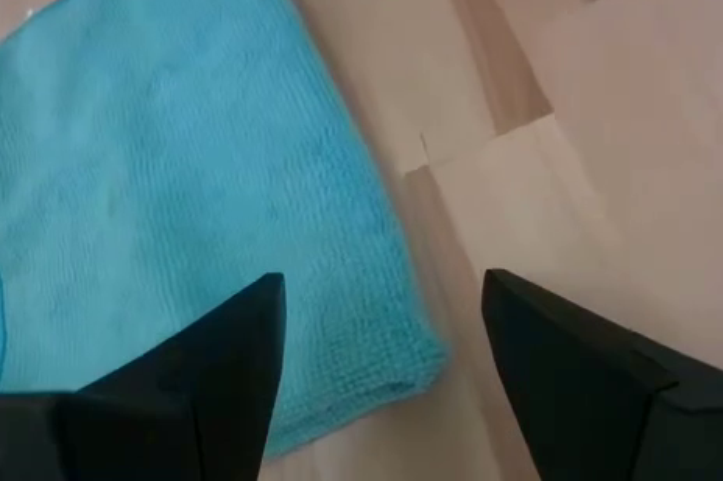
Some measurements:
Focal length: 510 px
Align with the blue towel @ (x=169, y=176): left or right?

left

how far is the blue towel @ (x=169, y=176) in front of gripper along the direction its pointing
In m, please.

0.071 m

